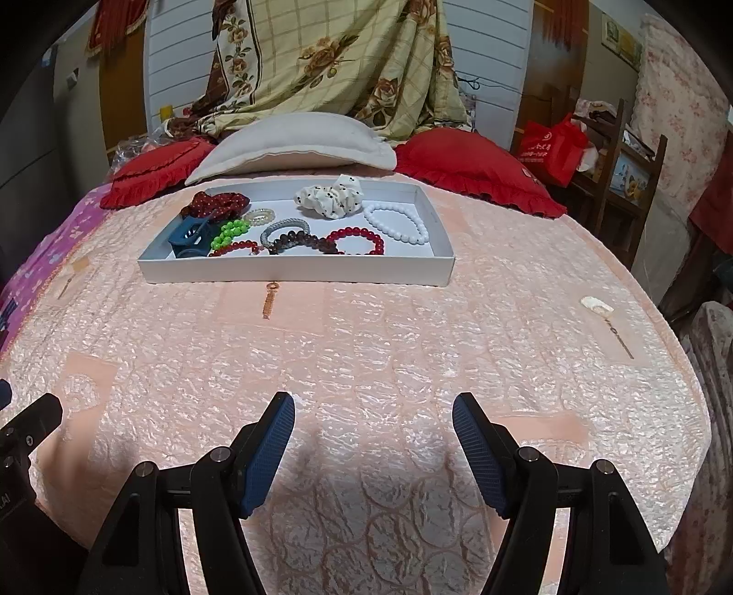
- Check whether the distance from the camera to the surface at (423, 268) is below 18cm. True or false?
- false
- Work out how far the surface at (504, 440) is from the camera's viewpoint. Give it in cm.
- Maybe 7.8cm.
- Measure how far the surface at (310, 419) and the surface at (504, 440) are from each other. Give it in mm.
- Roughly 123mm in a straight line.
